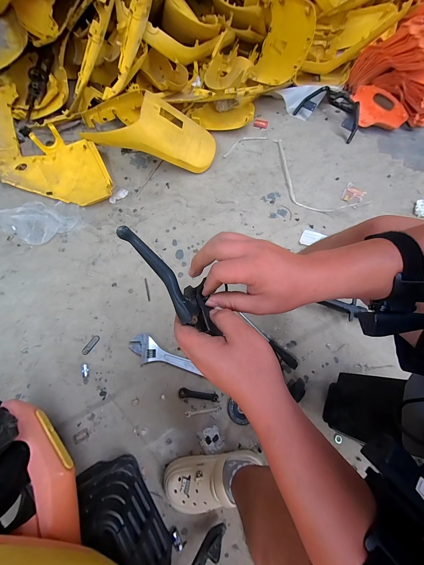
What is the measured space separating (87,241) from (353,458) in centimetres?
118.0

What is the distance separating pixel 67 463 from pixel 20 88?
1658 mm

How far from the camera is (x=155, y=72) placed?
1230mm

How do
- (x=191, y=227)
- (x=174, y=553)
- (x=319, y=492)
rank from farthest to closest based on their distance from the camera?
(x=191, y=227) → (x=174, y=553) → (x=319, y=492)

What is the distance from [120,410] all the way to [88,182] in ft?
3.043

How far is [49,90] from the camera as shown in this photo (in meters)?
1.099

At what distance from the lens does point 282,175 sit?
1019 mm

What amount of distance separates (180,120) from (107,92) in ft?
1.385

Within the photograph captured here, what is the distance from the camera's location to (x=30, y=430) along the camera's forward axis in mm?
465

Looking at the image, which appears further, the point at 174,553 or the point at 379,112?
the point at 379,112

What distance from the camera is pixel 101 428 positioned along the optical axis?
26.22 inches

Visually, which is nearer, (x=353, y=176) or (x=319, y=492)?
(x=319, y=492)

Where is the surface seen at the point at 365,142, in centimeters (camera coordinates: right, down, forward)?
(76.9, -70.3, 109.9)

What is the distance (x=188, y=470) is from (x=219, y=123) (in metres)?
1.415

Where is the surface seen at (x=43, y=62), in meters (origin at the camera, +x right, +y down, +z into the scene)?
(-0.902, -1.181, 1.177)

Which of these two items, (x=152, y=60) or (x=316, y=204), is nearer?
(x=316, y=204)

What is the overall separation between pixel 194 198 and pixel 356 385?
87.4cm

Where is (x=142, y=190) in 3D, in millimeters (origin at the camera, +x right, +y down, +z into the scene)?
(-310, -413, 985)

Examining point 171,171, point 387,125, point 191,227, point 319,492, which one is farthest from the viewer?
point 387,125

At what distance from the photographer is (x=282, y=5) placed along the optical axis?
988 mm

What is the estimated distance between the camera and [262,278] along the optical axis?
22.4cm

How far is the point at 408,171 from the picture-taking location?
3.486ft

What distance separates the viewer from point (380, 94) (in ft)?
3.705
